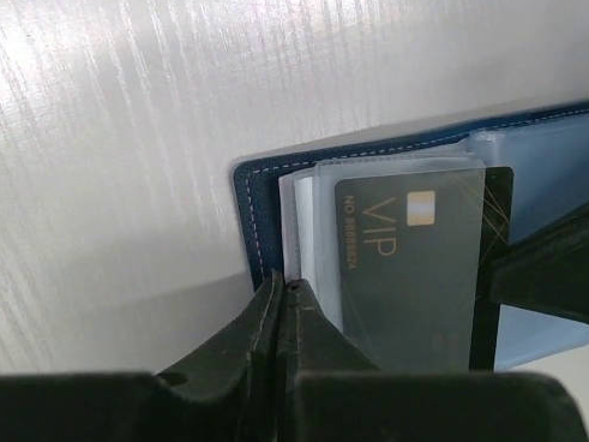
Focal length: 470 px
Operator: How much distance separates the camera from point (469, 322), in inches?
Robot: 6.2 in
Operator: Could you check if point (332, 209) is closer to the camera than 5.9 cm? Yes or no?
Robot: No
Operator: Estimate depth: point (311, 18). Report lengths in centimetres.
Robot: 13.6 cm
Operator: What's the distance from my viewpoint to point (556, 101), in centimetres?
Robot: 17.0 cm
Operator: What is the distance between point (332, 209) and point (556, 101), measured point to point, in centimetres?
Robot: 9.8 cm
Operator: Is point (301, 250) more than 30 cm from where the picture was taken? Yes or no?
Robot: No
